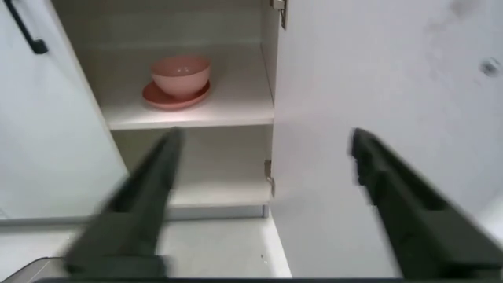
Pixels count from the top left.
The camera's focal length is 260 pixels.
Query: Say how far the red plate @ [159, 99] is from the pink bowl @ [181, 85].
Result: 2.6 inches
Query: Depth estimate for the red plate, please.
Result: 23.3 inches
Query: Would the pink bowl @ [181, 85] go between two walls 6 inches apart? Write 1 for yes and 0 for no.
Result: 1
